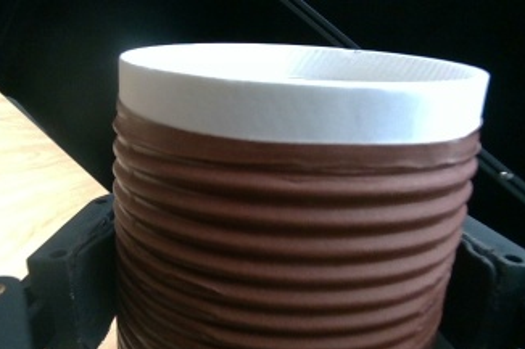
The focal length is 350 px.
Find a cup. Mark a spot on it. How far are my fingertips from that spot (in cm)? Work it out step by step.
Where the fingertips would meet: at (260, 216), depth ≈ 11.4 cm
Cup: at (297, 148), depth ≈ 4.4 cm
Ahead = object depth − fingertip depth = 4.4 − 11.4 = -7.0 cm
Right of the fingertips ≈ -0.1 cm
Down from the fingertips ≈ -1.3 cm
Total distance = √(ahead² + right² + down²) = √((-7.0)² + (-0.1)² + (-1.3)²) = 7.1 cm
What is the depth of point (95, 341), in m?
0.074
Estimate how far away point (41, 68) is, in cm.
110.4
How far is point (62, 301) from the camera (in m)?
0.066
